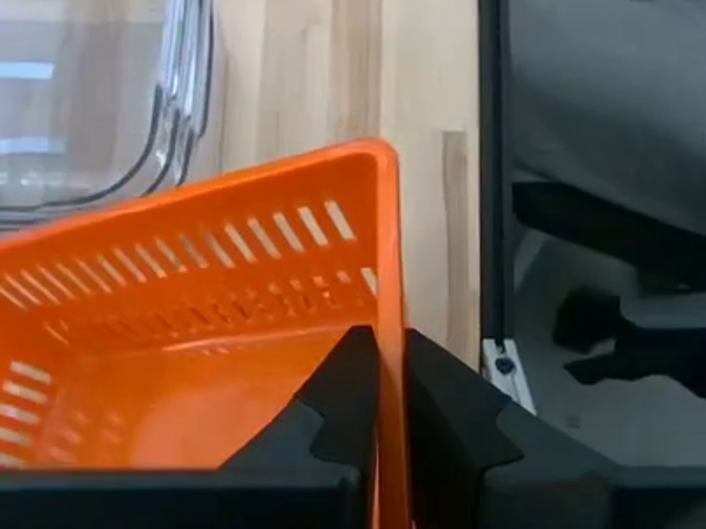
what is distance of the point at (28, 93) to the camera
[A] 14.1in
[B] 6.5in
A
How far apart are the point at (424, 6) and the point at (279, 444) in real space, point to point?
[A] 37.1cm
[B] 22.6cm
A
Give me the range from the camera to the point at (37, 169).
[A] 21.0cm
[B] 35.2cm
B
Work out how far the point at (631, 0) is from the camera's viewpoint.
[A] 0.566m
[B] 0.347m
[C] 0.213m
A
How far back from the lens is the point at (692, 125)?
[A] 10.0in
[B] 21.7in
B
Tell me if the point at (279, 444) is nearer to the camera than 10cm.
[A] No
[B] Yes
B
